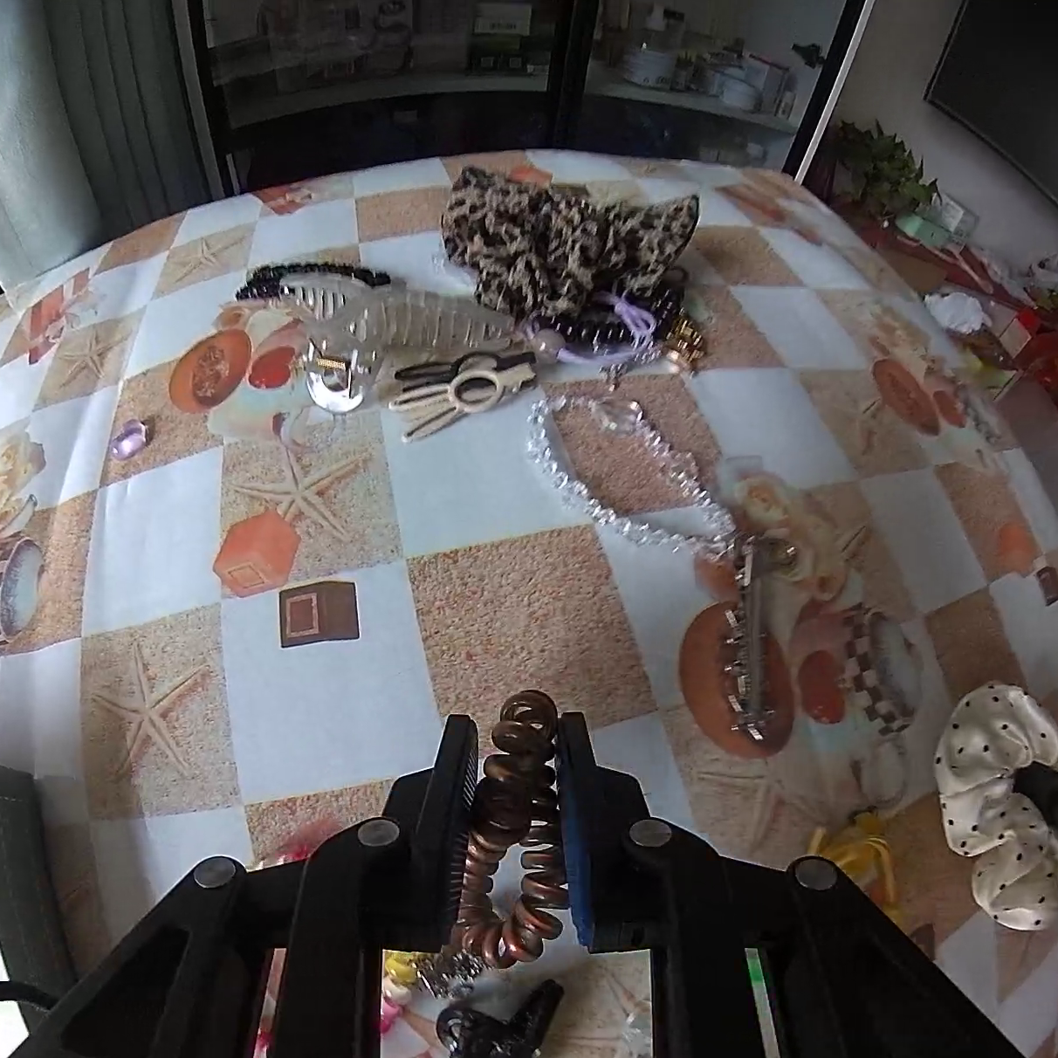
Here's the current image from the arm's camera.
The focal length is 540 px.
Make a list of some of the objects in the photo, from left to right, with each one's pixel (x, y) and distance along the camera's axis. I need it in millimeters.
- purple gem: [133, 436], 182 mm
- leopard print scrunchie: [534, 250], 190 mm
- clear beaded headband: [626, 417], 195 mm
- purple hair tie: [642, 325], 202 mm
- silver hair clip: [753, 555], 175 mm

